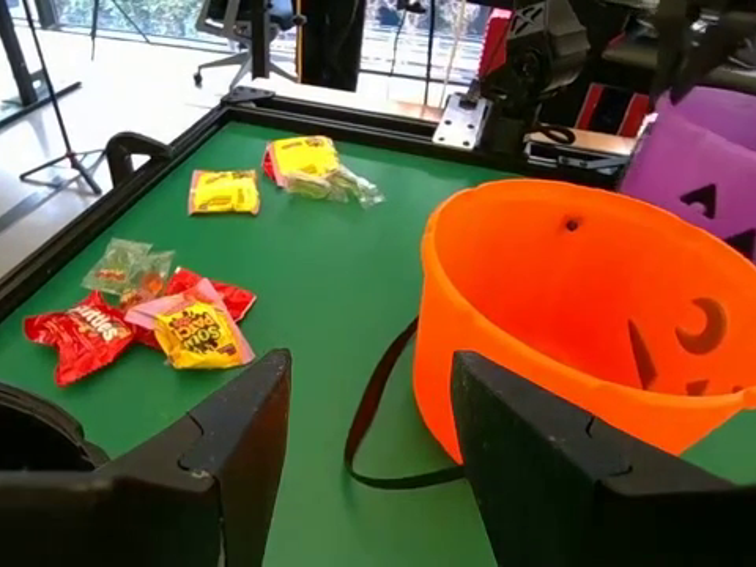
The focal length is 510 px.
the red packet at <90, 336> is the destination; in depth from the camera, the yellow packet at <224, 189> goes closer
To reach the red packet at <90, 336>, the yellow packet at <224, 189> would have to move horizontally in the image, toward the left.
Carrying the red packet at <90, 336> to the orange bucket at <583, 289> means a horizontal move to the right in the frame.
the orange bucket at <583, 289> is the destination; in depth from the camera, the yellow packet at <224, 189> goes closer
In this shot, the vertical image direction of the orange bucket at <583, 289> with respect to the yellow packet at <224, 189> is down.
the on-screen vertical direction for getting the yellow packet at <224, 189> to the red packet at <90, 336> is down
